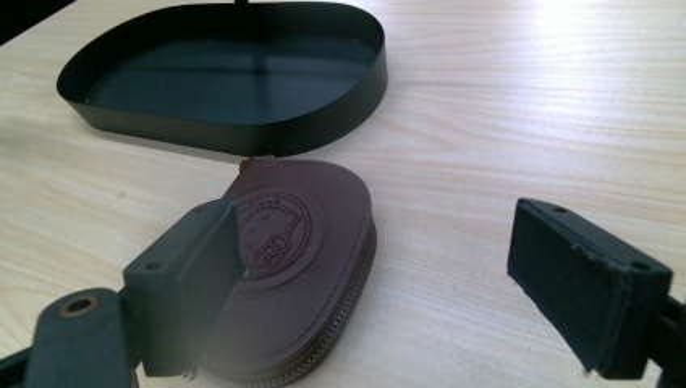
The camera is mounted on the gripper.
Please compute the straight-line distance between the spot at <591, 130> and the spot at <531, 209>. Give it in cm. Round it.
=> about 16 cm
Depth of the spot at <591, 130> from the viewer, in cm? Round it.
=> about 20 cm
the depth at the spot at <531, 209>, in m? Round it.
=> about 0.09 m
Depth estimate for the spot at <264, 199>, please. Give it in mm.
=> about 180 mm
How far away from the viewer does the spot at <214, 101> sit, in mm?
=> about 288 mm
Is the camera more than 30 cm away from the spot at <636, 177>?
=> no
